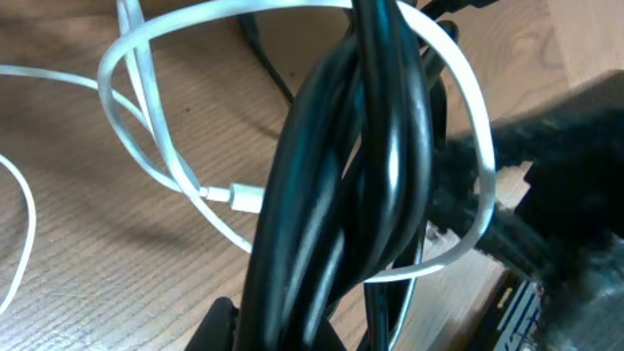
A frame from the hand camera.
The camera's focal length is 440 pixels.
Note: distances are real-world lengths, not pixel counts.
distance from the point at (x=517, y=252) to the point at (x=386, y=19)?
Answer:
About 0.097 m.
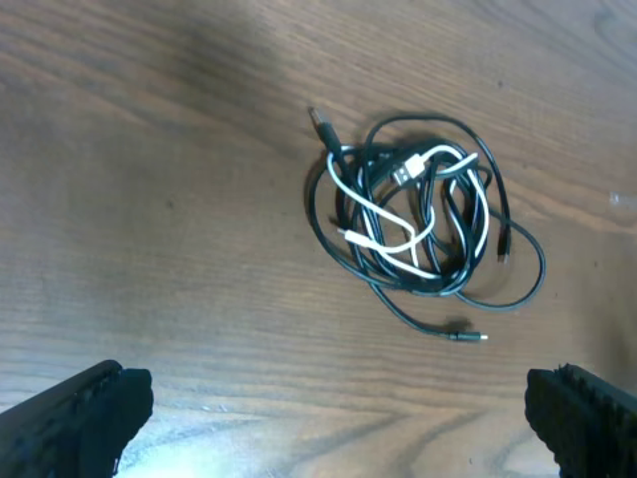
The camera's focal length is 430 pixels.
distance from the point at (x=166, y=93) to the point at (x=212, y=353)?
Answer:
About 0.171 m.
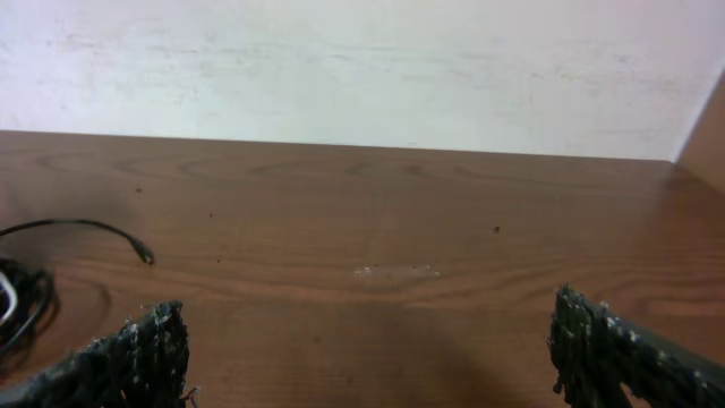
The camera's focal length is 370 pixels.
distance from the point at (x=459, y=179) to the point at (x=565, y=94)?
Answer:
About 0.223 m.
